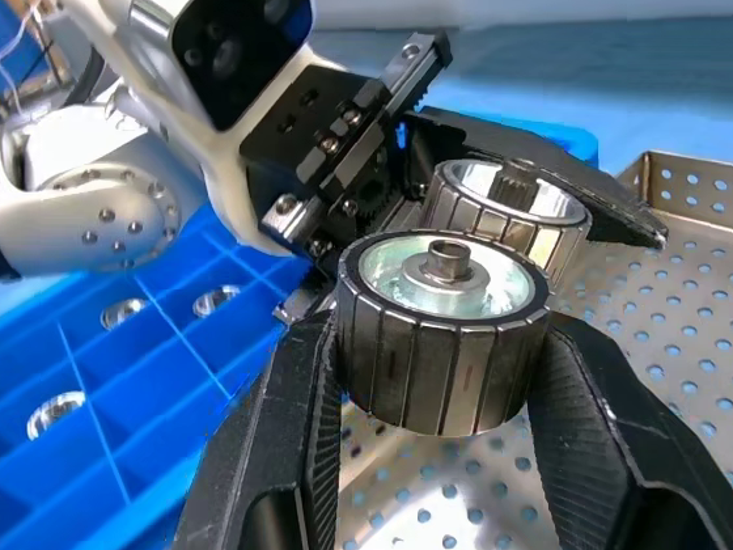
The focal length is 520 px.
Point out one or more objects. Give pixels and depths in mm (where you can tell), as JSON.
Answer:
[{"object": "blue tray", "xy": [75, 466]}, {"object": "steel tray", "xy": [728, 295], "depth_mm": 246}]

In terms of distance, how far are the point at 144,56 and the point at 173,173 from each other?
83 millimetres

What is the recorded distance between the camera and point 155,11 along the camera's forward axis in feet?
0.342

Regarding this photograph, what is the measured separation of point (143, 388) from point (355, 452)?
0.127m

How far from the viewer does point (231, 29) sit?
4.56 inches

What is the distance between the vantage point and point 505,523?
19.7 cm

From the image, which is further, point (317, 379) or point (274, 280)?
point (274, 280)

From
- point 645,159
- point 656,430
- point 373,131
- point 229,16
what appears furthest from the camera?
point 645,159

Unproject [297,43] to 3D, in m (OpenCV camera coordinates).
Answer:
(-0.018, -0.061, 0.136)

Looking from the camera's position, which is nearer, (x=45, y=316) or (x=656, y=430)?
(x=656, y=430)

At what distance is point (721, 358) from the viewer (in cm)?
22.3

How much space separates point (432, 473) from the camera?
0.722ft

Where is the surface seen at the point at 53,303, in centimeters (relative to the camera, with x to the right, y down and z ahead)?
(-20.4, 1.9, 33.4)

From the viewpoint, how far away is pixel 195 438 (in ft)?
0.807

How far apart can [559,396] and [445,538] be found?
0.146 m

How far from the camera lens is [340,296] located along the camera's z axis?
85 mm

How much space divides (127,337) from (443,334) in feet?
0.951

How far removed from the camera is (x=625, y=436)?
62mm
